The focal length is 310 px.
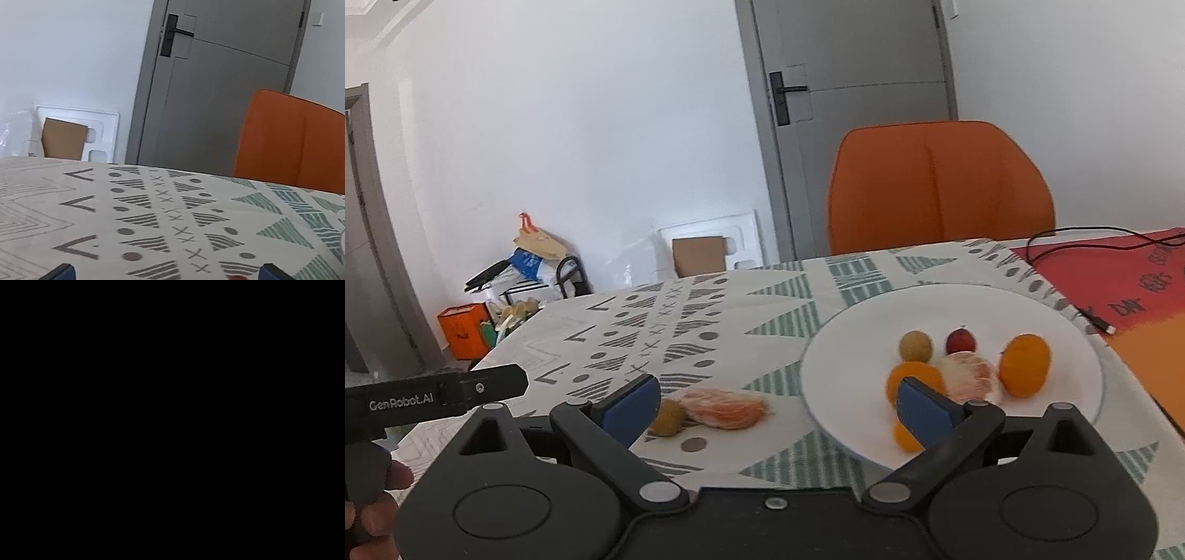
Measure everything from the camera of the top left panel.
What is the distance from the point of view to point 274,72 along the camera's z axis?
1.706 m

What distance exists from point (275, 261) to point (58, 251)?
0.223 meters

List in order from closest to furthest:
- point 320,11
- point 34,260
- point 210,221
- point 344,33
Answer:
point 34,260
point 210,221
point 344,33
point 320,11

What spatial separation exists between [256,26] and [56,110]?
1183mm

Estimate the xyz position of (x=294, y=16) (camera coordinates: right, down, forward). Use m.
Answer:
(0.714, -0.763, 1.622)

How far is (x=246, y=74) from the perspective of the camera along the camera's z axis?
1.682 metres

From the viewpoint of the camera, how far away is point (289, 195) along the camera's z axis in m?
0.490

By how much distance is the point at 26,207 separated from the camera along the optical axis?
309 mm

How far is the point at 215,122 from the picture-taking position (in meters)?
1.730

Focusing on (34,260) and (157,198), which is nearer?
(34,260)

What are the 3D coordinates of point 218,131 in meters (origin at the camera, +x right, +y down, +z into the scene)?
(0.263, -0.050, 1.747)

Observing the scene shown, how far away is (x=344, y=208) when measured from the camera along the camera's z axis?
49.6 cm

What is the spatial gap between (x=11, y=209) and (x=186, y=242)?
7.68 inches

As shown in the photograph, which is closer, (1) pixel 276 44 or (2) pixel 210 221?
(2) pixel 210 221

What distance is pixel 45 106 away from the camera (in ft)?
5.082

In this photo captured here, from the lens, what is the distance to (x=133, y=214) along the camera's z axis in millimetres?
340

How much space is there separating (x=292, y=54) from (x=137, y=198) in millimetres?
1623

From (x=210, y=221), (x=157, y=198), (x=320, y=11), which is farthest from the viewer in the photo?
(x=320, y=11)

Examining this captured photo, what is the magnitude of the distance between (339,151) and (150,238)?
0.729 m

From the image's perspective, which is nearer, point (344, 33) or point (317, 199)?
point (317, 199)

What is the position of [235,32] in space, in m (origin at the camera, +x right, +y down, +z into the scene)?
(0.340, -0.606, 1.601)

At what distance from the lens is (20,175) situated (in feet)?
1.247

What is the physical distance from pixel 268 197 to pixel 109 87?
1.277 metres
